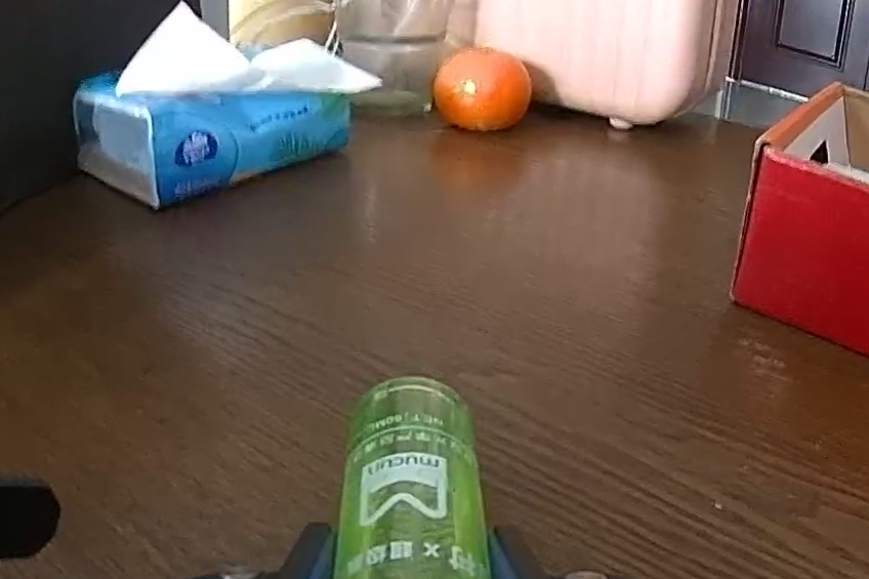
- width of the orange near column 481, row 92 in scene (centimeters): 6.4
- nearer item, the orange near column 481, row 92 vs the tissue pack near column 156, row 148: tissue pack
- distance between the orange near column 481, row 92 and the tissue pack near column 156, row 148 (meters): 0.216
